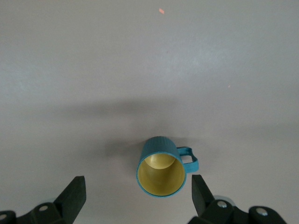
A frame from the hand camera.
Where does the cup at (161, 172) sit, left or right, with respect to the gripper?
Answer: right
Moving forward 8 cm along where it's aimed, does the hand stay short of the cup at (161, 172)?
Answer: Yes.
